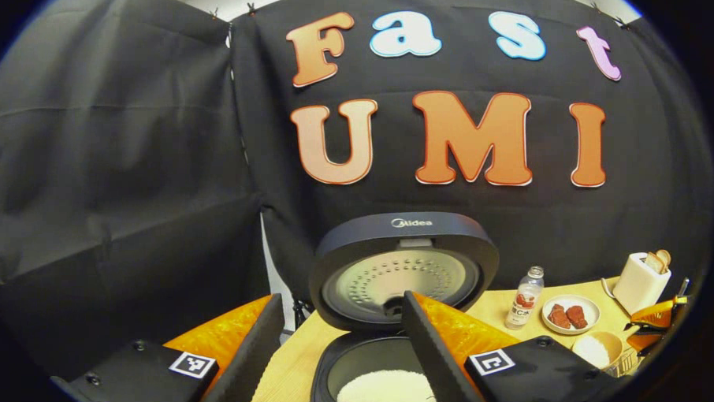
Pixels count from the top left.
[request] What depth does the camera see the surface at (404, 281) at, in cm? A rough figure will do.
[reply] About 30 cm.
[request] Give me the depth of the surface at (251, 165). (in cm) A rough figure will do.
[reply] It's 95 cm away.
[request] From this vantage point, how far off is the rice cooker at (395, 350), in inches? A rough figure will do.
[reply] Depth: 14 in.
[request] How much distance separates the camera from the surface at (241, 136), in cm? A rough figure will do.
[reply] Roughly 93 cm.
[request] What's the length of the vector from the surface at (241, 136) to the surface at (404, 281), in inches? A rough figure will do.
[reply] They're about 36 in apart.
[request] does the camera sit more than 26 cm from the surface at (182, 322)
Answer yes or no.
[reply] Yes.
